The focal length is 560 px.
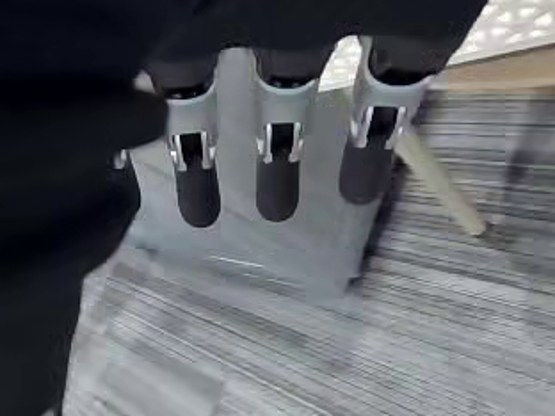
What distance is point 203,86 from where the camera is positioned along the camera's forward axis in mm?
173

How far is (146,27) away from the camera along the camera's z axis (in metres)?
0.085

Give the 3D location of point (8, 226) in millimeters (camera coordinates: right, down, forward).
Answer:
(-41, 2, 81)

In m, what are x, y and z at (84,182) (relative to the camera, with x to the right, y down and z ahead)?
(-0.031, -0.004, 0.088)

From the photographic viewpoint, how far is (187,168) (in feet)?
0.652

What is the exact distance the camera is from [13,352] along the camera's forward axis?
9.2 cm

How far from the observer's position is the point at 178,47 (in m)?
0.120

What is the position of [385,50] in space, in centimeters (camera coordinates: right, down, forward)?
(2.6, -3.9, 15.9)

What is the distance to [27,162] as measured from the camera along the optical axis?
0.070m

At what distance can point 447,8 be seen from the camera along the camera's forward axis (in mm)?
125

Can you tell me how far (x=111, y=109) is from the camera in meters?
0.085

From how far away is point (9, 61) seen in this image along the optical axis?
6.0cm
